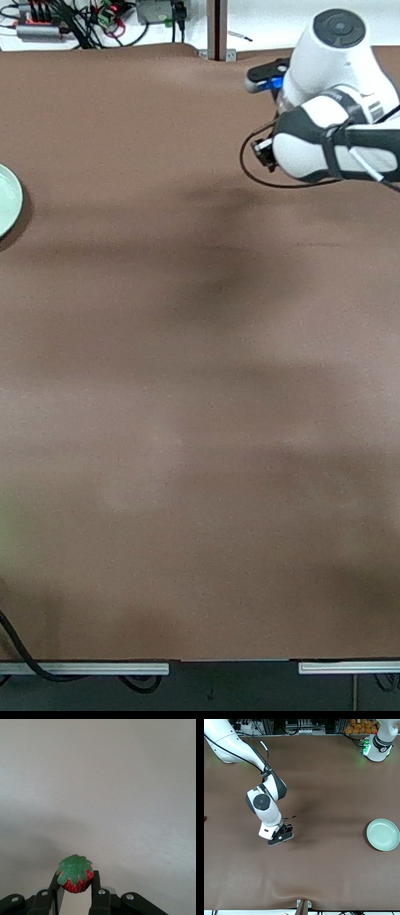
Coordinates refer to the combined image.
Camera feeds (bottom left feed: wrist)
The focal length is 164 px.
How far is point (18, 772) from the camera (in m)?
0.25
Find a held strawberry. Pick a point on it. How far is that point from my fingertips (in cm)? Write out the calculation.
Where the fingertips would meet: at (77, 881), depth ≈ 16.4 cm
Held strawberry: at (75, 874), depth ≈ 13.6 cm
Ahead = object depth - fingertip depth = 13.6 - 16.4 = -2.8 cm
Right of the fingertips ≈ 0.0 cm
Down from the fingertips ≈ -1.5 cm
Distance = sqrt(ahead^2 + right^2 + down^2) = sqrt((-2.8)^2 + 0.0^2 + (-1.5)^2) = 3.2 cm
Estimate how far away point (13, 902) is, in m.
0.11
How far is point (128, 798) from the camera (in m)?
0.24
